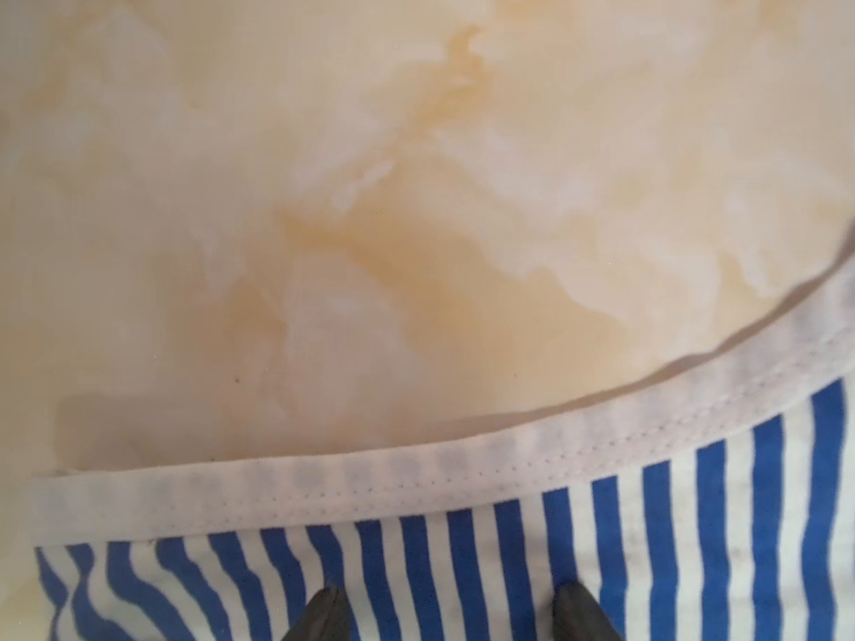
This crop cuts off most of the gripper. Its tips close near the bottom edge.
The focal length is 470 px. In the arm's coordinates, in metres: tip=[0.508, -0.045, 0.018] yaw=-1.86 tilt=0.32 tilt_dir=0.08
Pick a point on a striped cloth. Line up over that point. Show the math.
Striped cloth: at (846, 575)
Where the gripper would land: (440, 608)
Error right in the image ≈ 0.079 m
Error up in the image ≈ 0.012 m
Image right, in the arm's axes = (cos(yaw), sin(yaw)) = (cos(-1.86), sin(-1.86)) = (-0.285, -0.958)
Image up, in the arm's axes = (-sin(yaw), cos(yaw)) = (0.958, -0.285)
Move = error right · image right + error up · image up = 0.079 · (-0.285, -0.958) + 0.012 · (0.958, -0.285) = (-0.011, -0.079) m
Goal = tip + move = (0.508, -0.045) + (-0.011, -0.079) = (0.497, -0.124) m
Length of the move = √((-0.011)² + (-0.079)²) = 0.080 m
Lined up already (within 0.02 m)? 0.080 ≥ 0.02, so no
